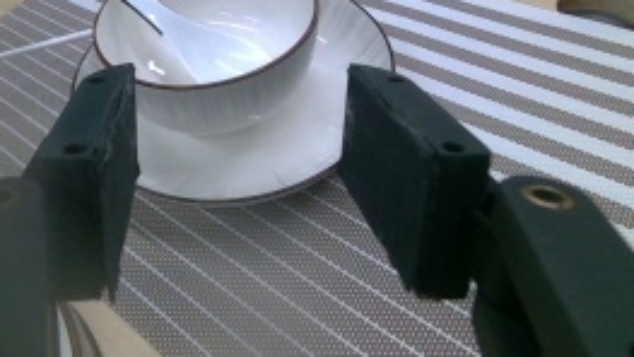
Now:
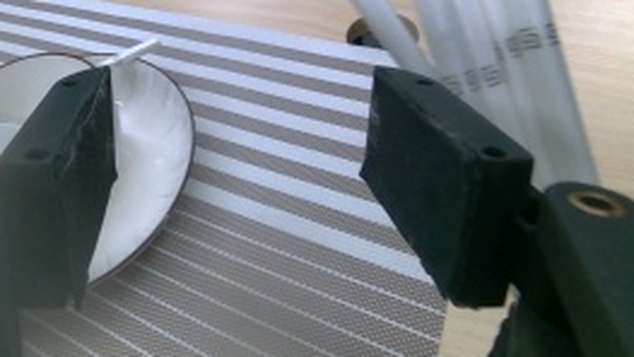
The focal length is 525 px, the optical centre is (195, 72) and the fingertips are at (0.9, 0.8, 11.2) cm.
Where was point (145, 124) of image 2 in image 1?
[322, 52]
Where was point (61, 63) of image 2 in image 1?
out of view
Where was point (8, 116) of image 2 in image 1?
[184, 10]
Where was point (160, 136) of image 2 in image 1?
[337, 67]
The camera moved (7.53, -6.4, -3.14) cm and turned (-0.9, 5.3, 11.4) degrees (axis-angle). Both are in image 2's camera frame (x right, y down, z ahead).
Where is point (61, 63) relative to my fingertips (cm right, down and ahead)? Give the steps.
In image 1: out of view, so can't triangulate
Depth by eye ≈ 33.2 cm
Right of the camera = (x - centre x) × depth / focal length = (61 - 195) × 33.2 / 525 = -8.5 cm
Down from the camera = (y - centre y) × depth / focal length = (63 - 72) × 33.2 / 525 = -0.6 cm
From the fingertips = (right, down, depth) - fingertips = (-8.5, -0.6, 33.2) - (0.9, 0.8, 11.2) = (-9.4, -1.4, 22.0) cm
Would closing now pinch that exact spot? no
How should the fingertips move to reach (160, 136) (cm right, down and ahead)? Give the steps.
In image 1: (337, 67)
Lens distortion: small
Corrected for the turn = (337, 67) rotated by (0.9, -5.3, -11.4) degrees = (282, 36)
Disparity in x = 282 - 160 = 122 px
Pixels from centre = 282 - 195 = 87 px
Depth = (focal length × move right - pixels from centre × move ahead) / disparity = (525 × 7.53 - 87 × (-3.14)) / 122 = (3953.25 - (-273.18)) / 122 = 4226.43 / 122 = 34.6 cm
Right of the camera = (x - centre x) × depth / focal length = (160 - 195) × 34.6 / 525 = -2.3 cm
Down from the camera = (y - centre y) × depth / focal length = (136 - 72) × 34.6 / 525 = 4.2 cm
From the fingertips = (right, down, depth) - fingertips = (-2.3, 4.2, 34.6) - (0.9, 0.8, 11.2) = (-3.2, 3.4, 23.4) cm
Would closing now pinch that exact spot? no
